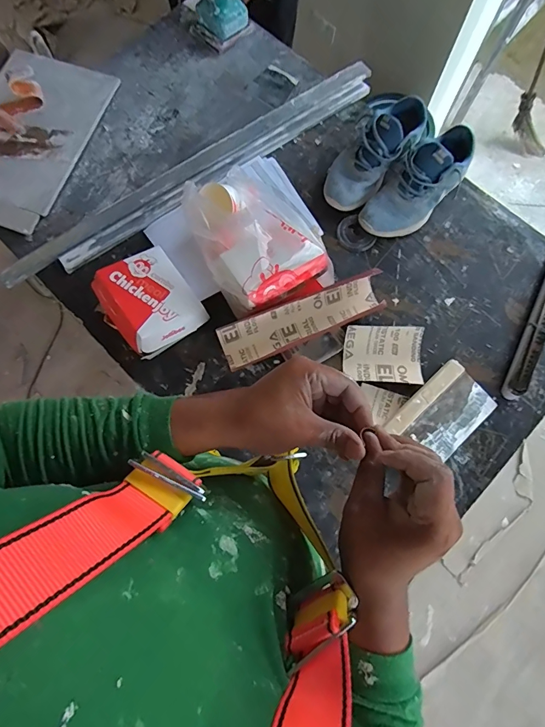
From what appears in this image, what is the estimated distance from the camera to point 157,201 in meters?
0.811

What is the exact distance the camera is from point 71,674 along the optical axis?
18.8cm

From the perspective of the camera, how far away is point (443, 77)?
1.386 meters

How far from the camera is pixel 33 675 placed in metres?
0.177

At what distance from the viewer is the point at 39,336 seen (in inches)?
62.19

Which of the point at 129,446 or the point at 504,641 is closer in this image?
the point at 129,446

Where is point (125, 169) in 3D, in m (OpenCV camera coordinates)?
(-0.311, -0.410, 0.839)

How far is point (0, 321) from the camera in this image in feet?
5.135

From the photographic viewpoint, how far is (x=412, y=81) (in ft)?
4.724

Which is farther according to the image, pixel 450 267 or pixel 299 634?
pixel 450 267

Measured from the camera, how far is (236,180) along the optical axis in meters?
0.739

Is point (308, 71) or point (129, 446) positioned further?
point (308, 71)

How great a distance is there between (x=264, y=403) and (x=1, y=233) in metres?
0.779

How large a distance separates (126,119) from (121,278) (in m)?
0.432

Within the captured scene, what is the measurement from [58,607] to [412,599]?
56.47 inches

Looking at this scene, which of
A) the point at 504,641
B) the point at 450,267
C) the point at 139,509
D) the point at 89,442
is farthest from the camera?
the point at 504,641

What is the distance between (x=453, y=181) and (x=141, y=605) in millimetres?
820

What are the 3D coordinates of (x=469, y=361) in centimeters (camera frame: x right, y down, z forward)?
(36.4, -0.5, 73.5)

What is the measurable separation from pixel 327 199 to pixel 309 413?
22.45 inches

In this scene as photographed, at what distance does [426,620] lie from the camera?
131.7 cm

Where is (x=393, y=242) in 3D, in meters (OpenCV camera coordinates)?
(0.242, -0.242, 0.797)

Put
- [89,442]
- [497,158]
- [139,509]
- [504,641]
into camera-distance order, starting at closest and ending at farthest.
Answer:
[139,509]
[89,442]
[504,641]
[497,158]

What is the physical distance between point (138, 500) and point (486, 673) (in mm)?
1527
